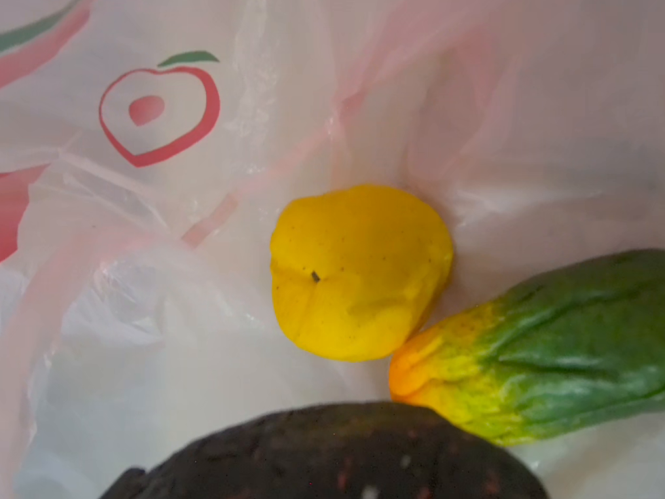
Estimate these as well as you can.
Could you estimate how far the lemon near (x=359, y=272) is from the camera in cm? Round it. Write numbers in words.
seventeen centimetres

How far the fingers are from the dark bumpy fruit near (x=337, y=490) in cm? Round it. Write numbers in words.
three centimetres

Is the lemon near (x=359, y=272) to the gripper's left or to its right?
right

